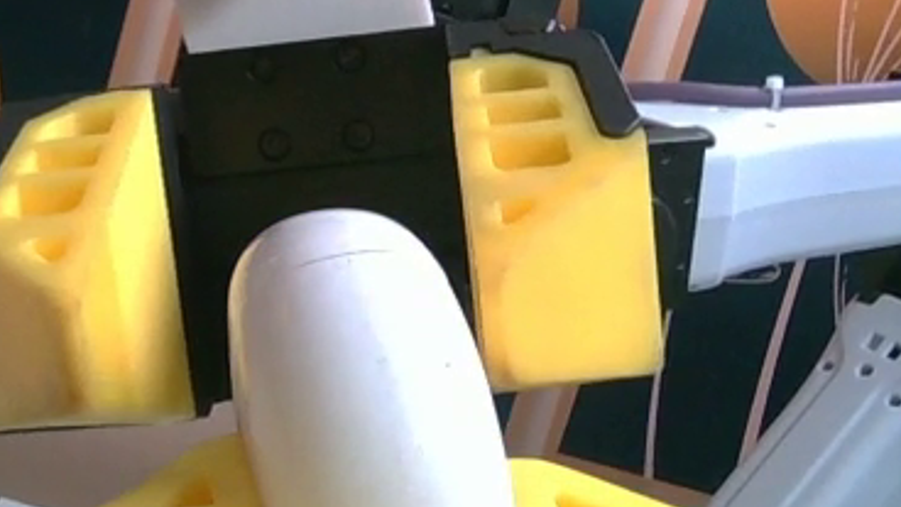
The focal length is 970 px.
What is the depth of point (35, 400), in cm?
11.7
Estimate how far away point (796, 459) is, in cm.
40.7
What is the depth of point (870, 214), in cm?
35.1
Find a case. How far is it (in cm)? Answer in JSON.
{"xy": [375, 471], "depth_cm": 6.8}
